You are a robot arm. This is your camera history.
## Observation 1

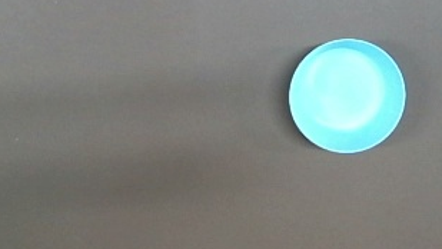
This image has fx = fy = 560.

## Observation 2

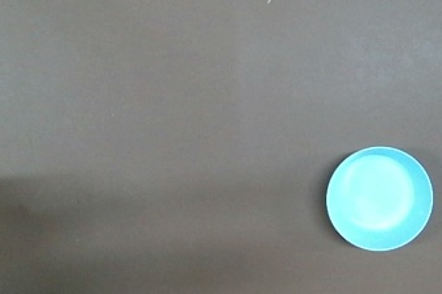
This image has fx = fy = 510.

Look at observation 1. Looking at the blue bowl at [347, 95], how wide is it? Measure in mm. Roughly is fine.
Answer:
About 124 mm.
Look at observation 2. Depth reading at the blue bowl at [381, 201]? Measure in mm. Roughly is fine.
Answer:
About 612 mm.
